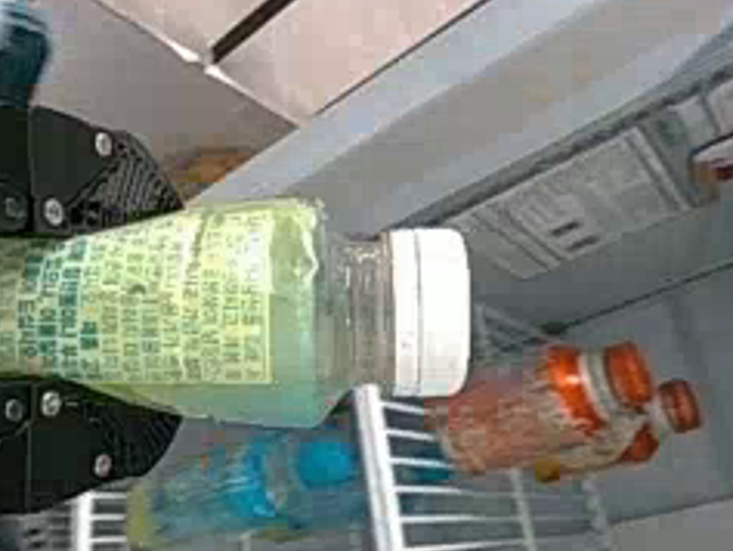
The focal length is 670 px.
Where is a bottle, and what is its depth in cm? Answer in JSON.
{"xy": [211, 311], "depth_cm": 13.6}
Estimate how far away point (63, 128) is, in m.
0.134
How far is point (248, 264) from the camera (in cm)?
13.9
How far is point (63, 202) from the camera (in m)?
0.134
